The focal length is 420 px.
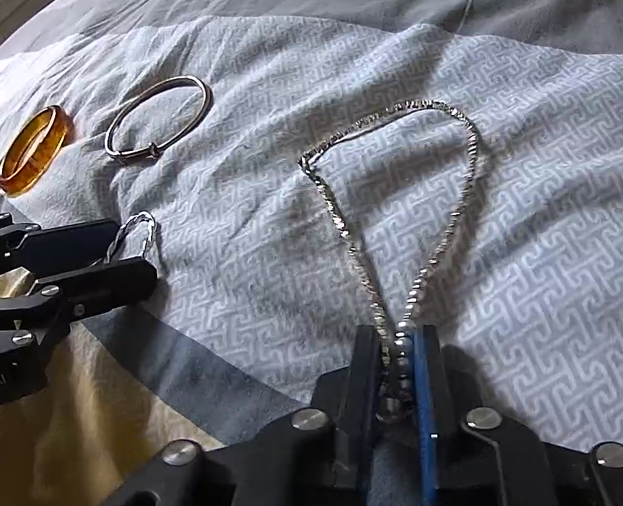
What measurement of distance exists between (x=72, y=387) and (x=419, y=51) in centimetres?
21.3

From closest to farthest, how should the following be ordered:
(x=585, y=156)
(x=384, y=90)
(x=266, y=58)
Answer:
(x=585, y=156), (x=384, y=90), (x=266, y=58)

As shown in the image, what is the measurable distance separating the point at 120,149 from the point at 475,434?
0.723 ft

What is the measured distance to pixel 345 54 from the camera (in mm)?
194

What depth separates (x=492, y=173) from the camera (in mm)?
131

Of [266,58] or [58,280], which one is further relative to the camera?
[266,58]

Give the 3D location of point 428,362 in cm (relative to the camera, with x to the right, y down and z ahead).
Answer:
(2.8, 2.7, 9.7)

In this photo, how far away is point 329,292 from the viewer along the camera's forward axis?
0.426 feet

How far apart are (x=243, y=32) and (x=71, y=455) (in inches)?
9.63

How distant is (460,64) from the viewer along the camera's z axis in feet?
0.542

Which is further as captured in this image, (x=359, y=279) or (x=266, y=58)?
(x=266, y=58)

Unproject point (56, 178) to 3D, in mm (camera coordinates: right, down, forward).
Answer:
(-157, -41, 218)

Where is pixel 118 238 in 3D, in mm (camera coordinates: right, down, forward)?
(-91, -6, 181)

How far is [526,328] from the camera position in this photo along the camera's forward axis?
102 mm

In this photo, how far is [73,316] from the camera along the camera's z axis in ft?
0.443

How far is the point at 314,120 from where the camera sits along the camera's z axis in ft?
0.572

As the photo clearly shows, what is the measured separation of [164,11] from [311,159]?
269 mm

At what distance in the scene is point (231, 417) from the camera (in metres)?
0.118

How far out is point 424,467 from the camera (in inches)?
2.85

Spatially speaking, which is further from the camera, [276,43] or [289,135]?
[276,43]

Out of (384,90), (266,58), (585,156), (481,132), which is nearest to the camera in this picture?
(585,156)

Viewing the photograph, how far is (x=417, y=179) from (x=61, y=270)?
0.538 ft

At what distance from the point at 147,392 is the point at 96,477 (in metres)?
0.041
